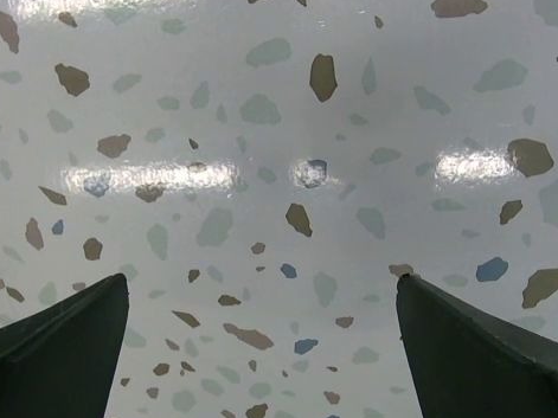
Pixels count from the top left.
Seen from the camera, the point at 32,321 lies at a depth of 99 mm.
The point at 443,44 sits 201 mm from the camera.
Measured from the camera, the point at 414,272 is 240 mm away.
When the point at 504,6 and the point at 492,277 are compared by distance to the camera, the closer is the point at 504,6.
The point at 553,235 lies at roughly 220 mm from the camera.
